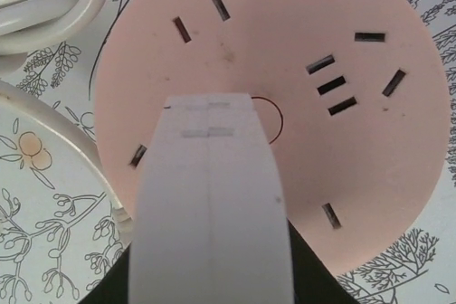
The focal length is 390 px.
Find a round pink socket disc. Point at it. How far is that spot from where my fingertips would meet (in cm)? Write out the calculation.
Where the fingertips would meet: pixel (220, 233), depth ≈ 9.5 cm
Round pink socket disc: pixel (270, 20), depth ≈ 10.4 cm
Forward = object depth − fingertip depth = 10.4 − 9.5 = 0.9 cm
Right of the fingertips ≈ 1.4 cm
Down from the fingertips ≈ -5.4 cm
Total distance = √(forward² + right² + down²) = √(0.9² + 1.4² + (-5.4)²) = 5.7 cm
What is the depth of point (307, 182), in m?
0.108
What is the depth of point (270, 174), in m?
0.065
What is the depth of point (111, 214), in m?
0.155
